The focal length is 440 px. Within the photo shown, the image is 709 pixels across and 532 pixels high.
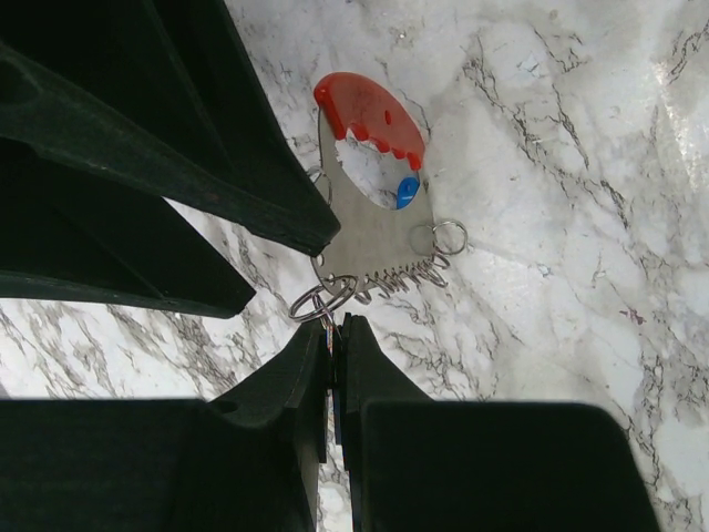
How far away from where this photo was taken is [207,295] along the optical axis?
0.149m

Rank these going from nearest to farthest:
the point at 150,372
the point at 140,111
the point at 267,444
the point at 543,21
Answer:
the point at 267,444 < the point at 140,111 < the point at 543,21 < the point at 150,372

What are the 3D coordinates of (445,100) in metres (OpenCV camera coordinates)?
(0.049, -0.096, 0.242)

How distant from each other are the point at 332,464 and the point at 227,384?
0.359 m

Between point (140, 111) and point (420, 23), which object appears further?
point (420, 23)

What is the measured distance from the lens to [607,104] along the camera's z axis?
0.720 feet

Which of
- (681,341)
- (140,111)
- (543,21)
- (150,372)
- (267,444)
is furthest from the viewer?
(150,372)

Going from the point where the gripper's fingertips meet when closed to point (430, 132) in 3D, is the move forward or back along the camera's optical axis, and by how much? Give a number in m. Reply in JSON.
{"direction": "forward", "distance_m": 0.102}

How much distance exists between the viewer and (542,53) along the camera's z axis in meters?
0.220

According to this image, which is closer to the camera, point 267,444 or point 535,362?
point 267,444

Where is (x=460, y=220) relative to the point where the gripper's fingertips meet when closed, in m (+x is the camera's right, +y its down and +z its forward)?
(0.069, -0.050, 0.116)

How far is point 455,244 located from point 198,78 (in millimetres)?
192

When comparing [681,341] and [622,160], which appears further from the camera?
[681,341]

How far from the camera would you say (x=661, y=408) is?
0.270 metres

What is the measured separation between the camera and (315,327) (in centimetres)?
12.6

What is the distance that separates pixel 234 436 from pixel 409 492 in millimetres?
20

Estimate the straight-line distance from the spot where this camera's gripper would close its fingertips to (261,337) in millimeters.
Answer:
215

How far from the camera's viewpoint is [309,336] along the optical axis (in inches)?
4.62

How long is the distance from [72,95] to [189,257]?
0.080 metres

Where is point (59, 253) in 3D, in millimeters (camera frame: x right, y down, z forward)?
(-84, -5, 120)

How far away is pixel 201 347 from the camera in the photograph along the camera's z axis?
1.227 feet

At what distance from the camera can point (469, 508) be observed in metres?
0.029

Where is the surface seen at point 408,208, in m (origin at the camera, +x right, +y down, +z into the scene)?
(0.028, -0.035, 0.241)

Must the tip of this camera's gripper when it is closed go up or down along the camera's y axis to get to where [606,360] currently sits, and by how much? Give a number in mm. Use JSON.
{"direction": "down", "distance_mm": 37}

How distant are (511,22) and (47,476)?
0.256 metres

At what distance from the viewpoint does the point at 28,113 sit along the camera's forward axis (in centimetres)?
7.4
